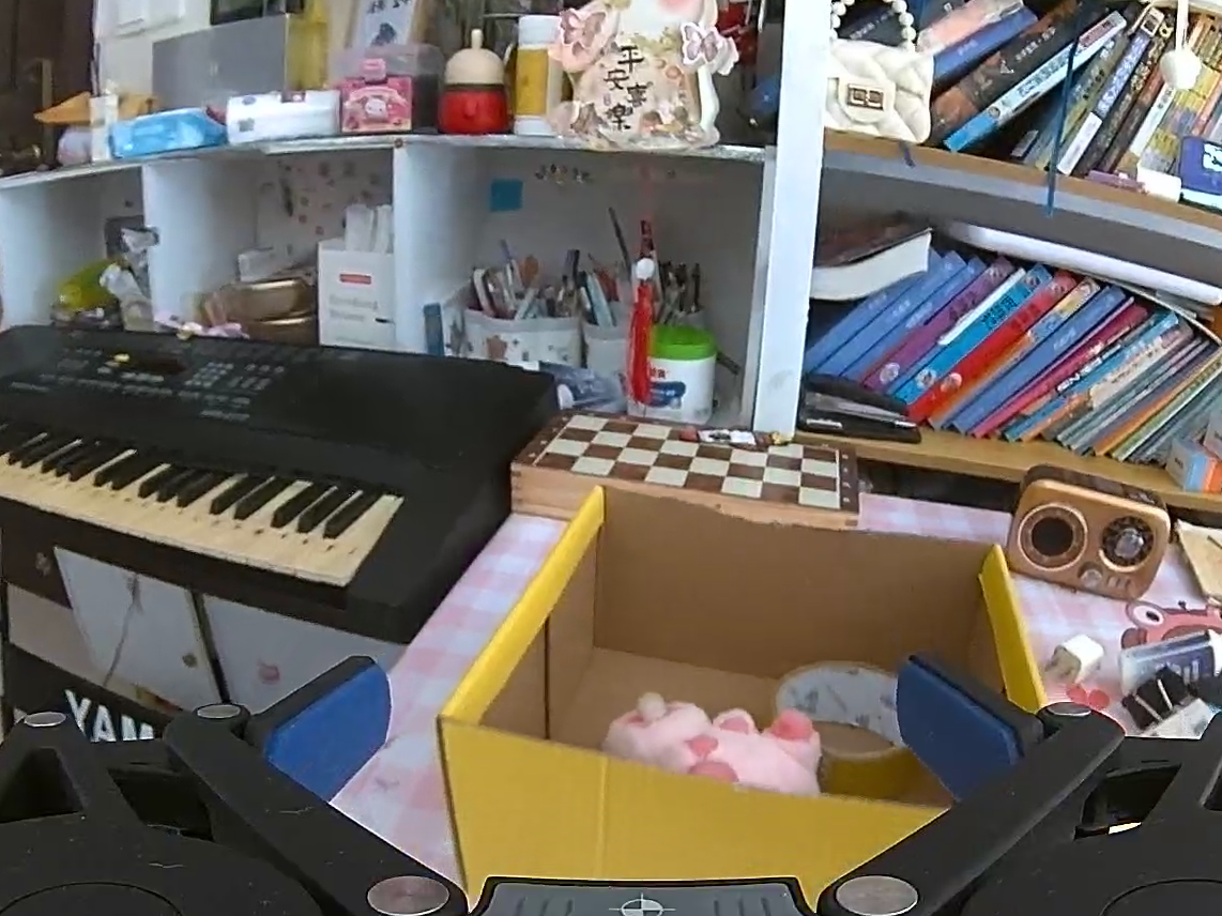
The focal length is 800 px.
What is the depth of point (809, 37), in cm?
60.2
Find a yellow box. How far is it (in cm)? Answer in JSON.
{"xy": [687, 601], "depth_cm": 47.7}
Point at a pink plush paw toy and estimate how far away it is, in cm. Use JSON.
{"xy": [675, 737], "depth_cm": 34.4}
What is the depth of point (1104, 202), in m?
0.63
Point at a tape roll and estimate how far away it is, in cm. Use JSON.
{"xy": [848, 699], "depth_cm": 43.4}
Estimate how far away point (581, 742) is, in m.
0.43
